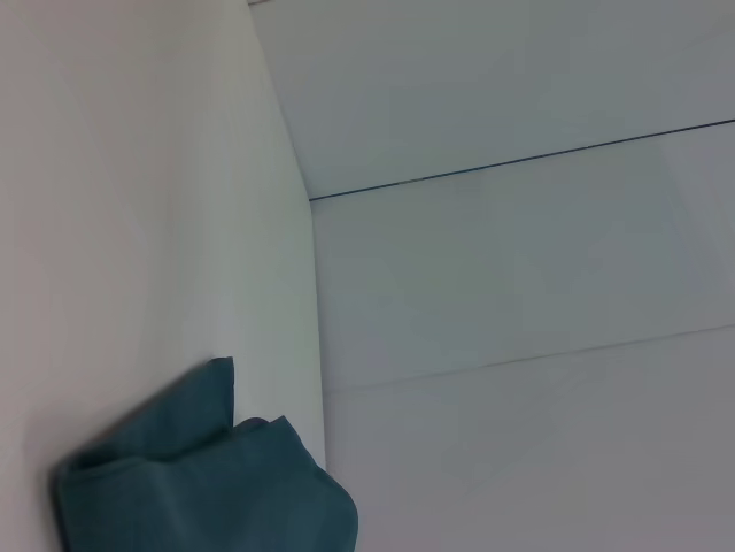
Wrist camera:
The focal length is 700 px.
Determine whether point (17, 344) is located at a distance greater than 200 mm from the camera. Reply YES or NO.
YES.
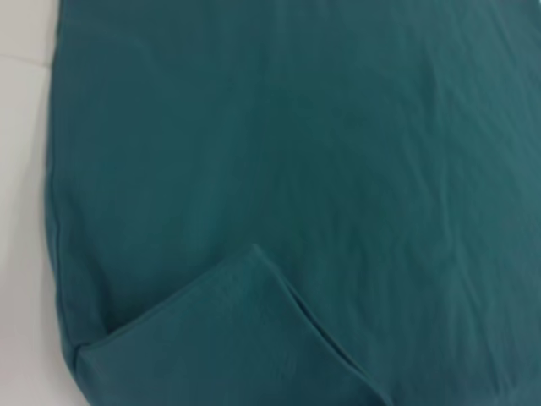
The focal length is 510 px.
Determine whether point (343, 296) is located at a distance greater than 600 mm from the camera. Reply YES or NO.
NO.
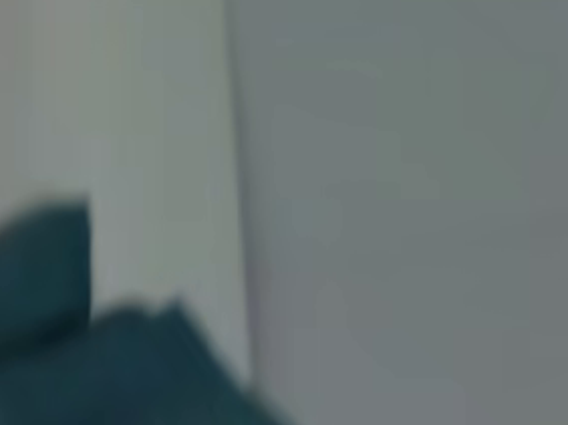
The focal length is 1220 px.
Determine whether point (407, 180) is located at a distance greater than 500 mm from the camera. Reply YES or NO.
YES.
